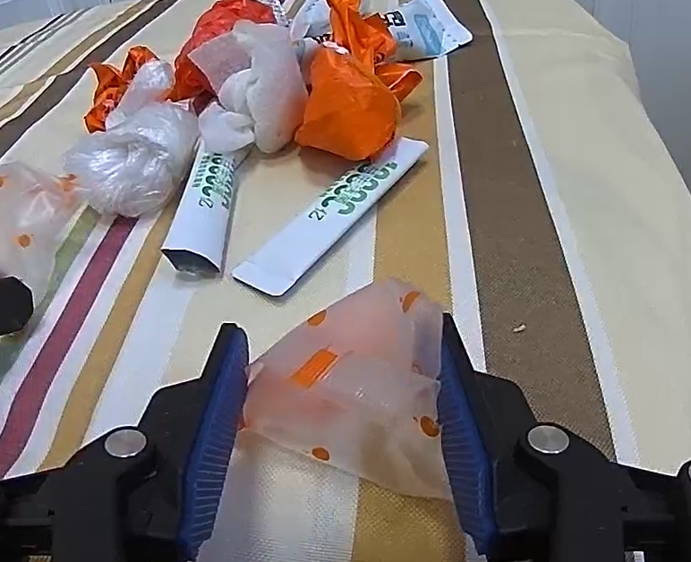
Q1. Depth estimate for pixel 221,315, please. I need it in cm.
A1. around 16.8 cm

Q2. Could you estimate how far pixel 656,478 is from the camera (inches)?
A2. around 2.9 in

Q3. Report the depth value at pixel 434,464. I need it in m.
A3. around 0.116 m

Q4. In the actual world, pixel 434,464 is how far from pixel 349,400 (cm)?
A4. around 2.4 cm

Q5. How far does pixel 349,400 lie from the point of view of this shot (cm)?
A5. around 12.0 cm

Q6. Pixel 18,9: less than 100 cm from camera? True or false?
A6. true

